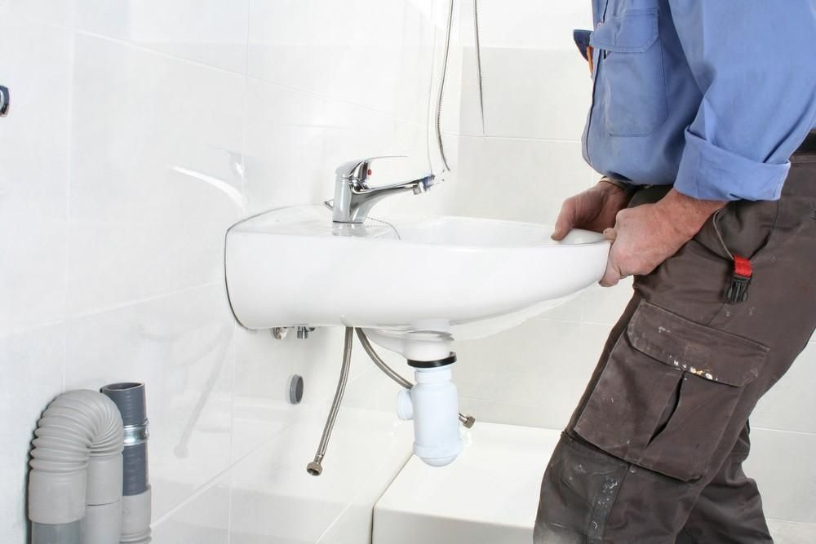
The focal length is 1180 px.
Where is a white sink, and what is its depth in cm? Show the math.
Location: (402, 272)
Opposite edges: (226, 272), (601, 272)
Span in pixels = 601 - 226 = 375 px
Physical span: about 42.0 cm
Distance = focal length * physical span / span in pixels = 1180 * 42.0 / 375 = 132.2 cm
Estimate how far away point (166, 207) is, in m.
1.230
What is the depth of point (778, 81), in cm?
130.1
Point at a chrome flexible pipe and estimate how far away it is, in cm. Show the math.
Location: (335, 407)
Opposite edges: (314, 475), (353, 329)
Span in pixels = sqrt((353 - 314)^2 + (475 - 329)^2) = 151 px
Physical span: about 19.0 cm
Distance = focal length * physical span / span in pixels = 1180 * 19.0 / 151 = 148.5 cm
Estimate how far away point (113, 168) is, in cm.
114.1
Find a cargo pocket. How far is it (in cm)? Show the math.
Location: (669, 392)
Opposite edges: (605, 451), (729, 333)
Span in pixels = sqrt((729 - 605)^2 + (451 - 333)^2) = 171 px
Physical span: about 20.8 cm
Distance = focal length * physical span / span in pixels = 1180 * 20.8 / 171 = 143.5 cm
